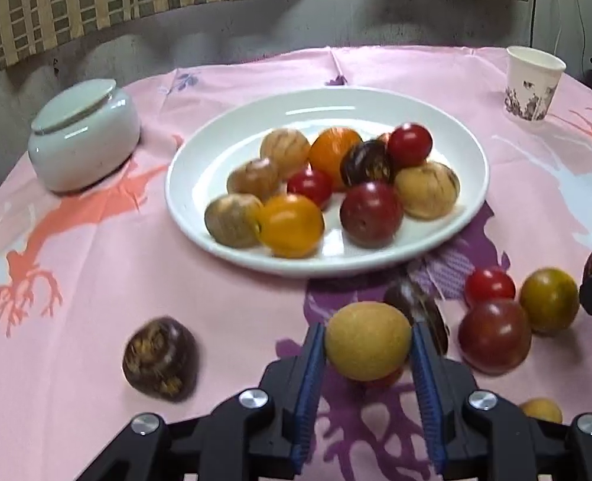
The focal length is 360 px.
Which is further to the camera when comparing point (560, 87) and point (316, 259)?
point (560, 87)

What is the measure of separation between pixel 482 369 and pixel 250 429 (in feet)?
0.44

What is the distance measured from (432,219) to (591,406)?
0.16 metres

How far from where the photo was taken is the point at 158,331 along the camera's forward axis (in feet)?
0.60

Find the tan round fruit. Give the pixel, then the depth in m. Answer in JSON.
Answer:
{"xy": [368, 341], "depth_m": 0.107}

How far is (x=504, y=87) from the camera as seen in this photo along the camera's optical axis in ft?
1.34

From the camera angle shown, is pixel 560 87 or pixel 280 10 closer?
pixel 560 87

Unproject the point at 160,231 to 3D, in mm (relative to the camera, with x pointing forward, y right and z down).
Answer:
(269, -106, -6)

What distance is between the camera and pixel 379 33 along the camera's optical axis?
89.8 centimetres

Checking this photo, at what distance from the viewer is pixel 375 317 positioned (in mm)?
110

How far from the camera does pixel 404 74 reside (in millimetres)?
440

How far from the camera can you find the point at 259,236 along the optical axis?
21.3cm

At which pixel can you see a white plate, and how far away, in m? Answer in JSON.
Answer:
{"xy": [224, 142], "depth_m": 0.331}

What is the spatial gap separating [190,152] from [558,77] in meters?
0.39

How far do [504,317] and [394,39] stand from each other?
3.268 ft

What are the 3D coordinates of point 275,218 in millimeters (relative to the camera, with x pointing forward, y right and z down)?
(209, -12, -13)

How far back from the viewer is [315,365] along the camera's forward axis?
9.9 centimetres

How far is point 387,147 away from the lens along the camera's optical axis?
23.9 centimetres

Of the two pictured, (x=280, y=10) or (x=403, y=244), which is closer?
(x=403, y=244)
